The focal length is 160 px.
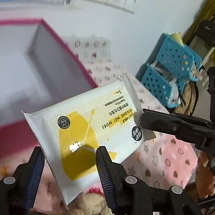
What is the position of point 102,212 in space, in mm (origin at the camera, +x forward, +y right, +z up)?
(172, 1, -134)

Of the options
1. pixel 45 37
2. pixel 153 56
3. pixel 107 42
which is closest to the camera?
pixel 45 37

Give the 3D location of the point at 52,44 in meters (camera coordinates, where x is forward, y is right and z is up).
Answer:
(0.292, -0.108, 0.133)

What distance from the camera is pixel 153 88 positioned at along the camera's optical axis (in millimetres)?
918

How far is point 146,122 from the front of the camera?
0.167 m

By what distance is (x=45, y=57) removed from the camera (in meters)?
0.326

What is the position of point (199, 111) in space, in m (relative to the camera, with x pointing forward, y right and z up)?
(1.466, 0.990, -0.038)

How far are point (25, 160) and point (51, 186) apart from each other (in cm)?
6.0

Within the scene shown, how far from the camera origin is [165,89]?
2.831 feet

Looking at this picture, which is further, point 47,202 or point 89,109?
point 47,202

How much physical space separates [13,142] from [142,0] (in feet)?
1.953

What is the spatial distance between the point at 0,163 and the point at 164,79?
86.0 cm

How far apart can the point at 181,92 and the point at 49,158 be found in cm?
114.4

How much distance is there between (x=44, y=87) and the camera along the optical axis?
0.319m

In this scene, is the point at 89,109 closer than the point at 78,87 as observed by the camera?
Yes

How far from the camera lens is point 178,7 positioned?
26.00 inches

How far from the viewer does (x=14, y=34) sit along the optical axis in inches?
10.83

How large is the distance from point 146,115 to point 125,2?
45.2cm

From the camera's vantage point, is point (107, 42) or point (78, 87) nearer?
point (78, 87)

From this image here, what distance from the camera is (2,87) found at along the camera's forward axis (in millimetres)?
263

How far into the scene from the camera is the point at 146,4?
51.1 cm

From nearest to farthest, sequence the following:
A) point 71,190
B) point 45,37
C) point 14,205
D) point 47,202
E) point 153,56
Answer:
point 14,205 < point 71,190 < point 47,202 < point 45,37 < point 153,56

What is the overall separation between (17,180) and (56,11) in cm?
39.8
